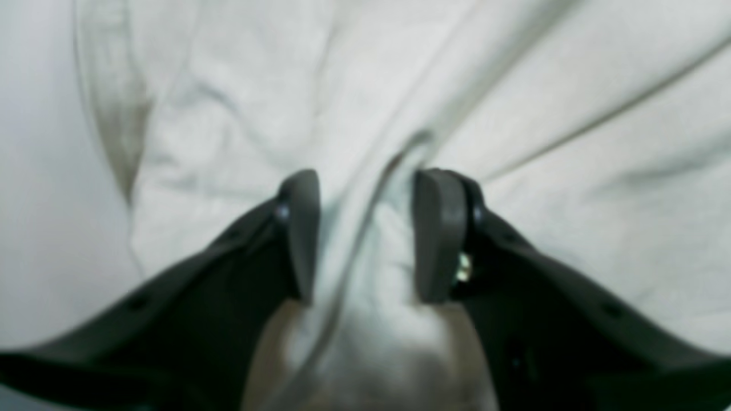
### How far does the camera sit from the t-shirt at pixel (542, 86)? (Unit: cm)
Somewhere near 11.4 cm.

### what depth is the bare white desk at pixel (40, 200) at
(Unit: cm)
Roughly 12.3 cm from the viewpoint.

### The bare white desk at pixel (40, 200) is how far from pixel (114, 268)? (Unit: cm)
That's roughly 3.9 cm.

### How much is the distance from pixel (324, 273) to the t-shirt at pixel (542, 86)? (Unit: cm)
I'd say 10.6 cm.

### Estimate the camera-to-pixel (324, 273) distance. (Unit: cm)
About 11.2 cm.

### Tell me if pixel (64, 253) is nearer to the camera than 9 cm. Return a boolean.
False

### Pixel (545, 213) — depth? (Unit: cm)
11.5 cm.

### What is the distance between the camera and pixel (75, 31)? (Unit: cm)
Estimated at 11.1 cm.

